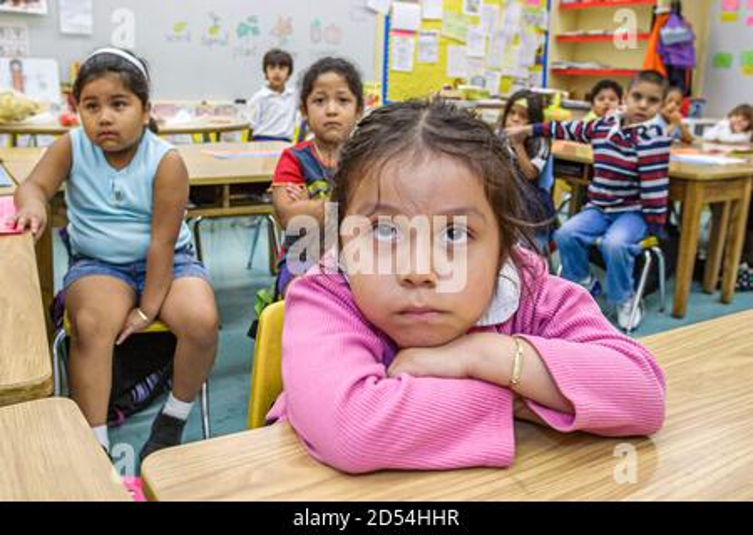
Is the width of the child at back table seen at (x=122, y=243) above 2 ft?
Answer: No.
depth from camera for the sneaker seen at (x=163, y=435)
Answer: 8.9 ft.
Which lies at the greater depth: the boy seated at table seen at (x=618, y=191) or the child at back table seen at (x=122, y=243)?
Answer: The boy seated at table.
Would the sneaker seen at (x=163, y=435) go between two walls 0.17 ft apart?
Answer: No.
